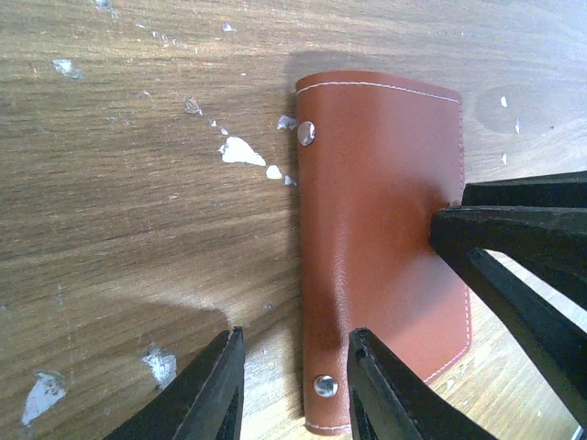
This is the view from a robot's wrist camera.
The camera sees the card holder at x=381, y=220 at a depth of 0.11 m.
The camera sees pixel x=298, y=157 at a depth of 0.11 m.
The camera sees pixel x=56, y=237 at a depth of 0.07 m.
